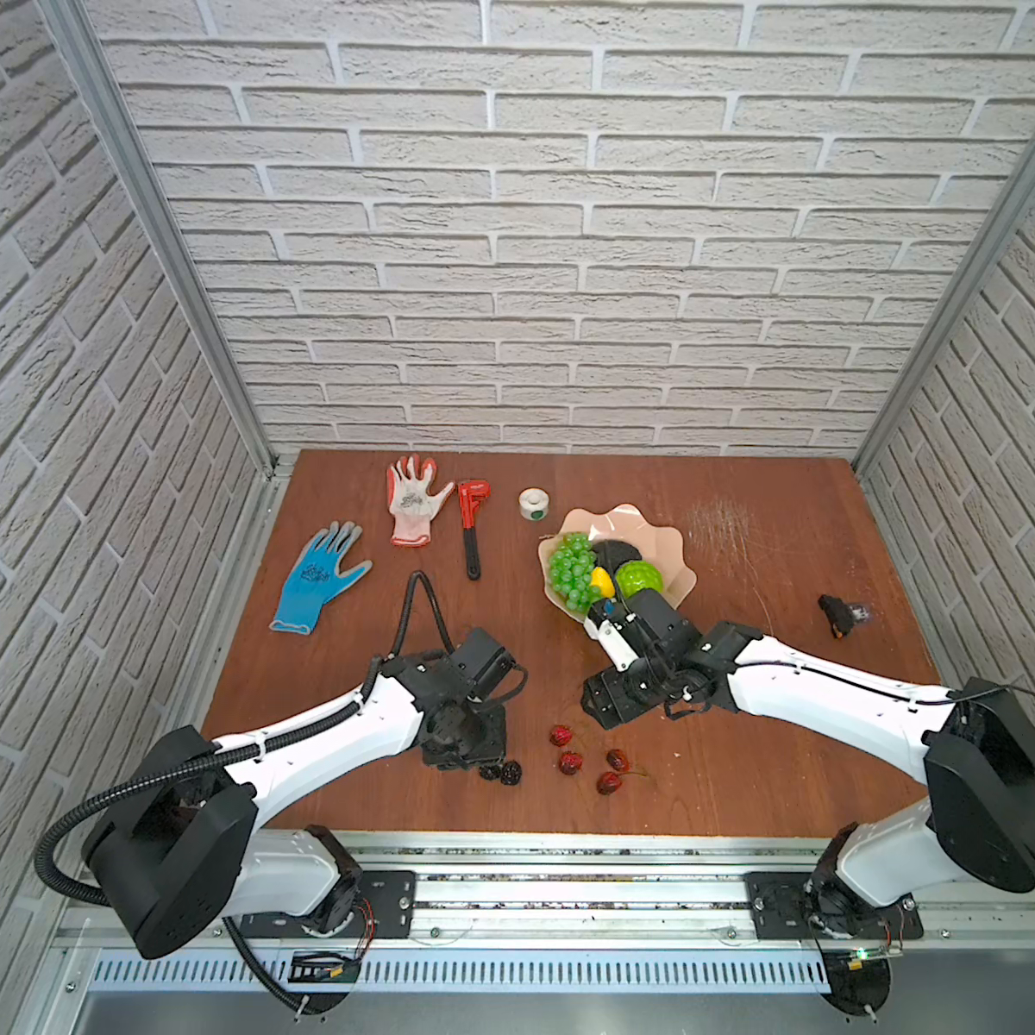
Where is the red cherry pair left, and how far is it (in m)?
(561, 736), 0.873 m
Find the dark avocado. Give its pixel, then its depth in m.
(612, 554), 1.031 m
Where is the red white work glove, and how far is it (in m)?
(414, 500), 1.161 m
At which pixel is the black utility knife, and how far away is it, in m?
(841, 616), 1.015 m
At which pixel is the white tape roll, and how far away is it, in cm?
(535, 503), 114.9 cm
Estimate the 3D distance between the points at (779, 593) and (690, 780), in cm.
36.9
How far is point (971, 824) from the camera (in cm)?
45.3
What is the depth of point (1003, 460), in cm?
91.4
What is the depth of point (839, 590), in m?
1.066
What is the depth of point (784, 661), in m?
0.576
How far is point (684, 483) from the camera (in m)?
1.226
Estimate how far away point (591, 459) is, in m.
1.269
